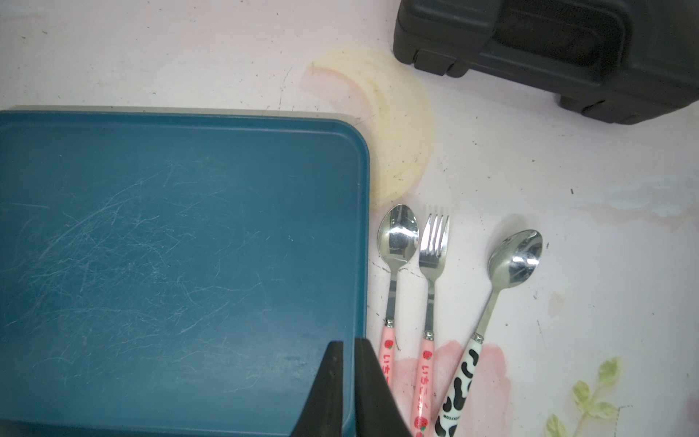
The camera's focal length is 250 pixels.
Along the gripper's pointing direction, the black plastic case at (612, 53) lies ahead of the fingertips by 15 centimeters.
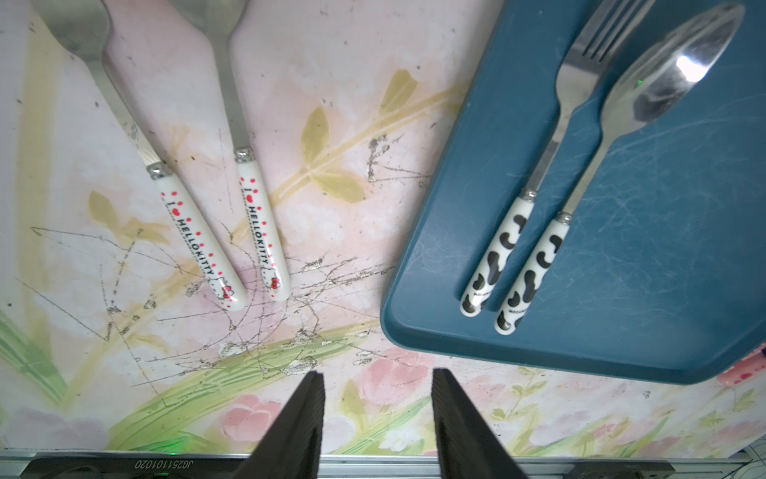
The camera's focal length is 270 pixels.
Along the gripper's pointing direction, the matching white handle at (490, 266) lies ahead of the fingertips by 8 centimeters.
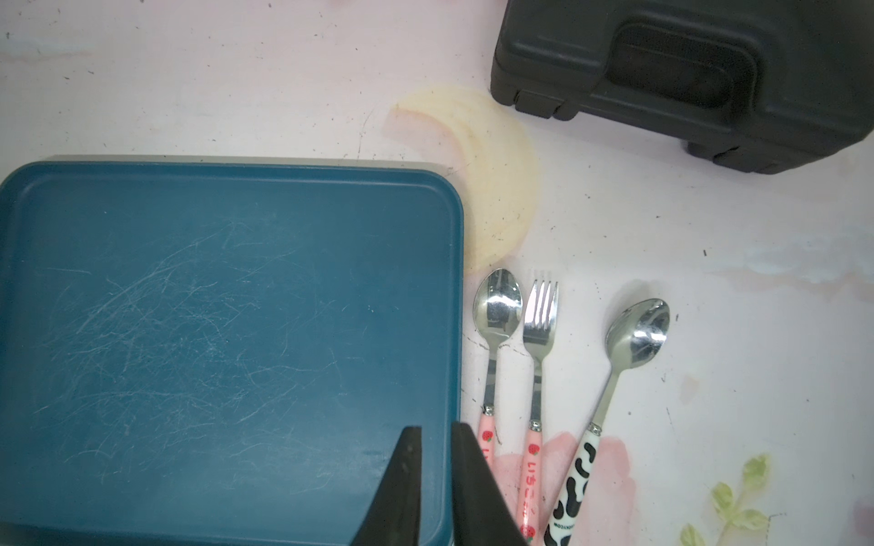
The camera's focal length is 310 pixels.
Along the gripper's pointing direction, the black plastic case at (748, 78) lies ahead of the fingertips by 17 centimeters.
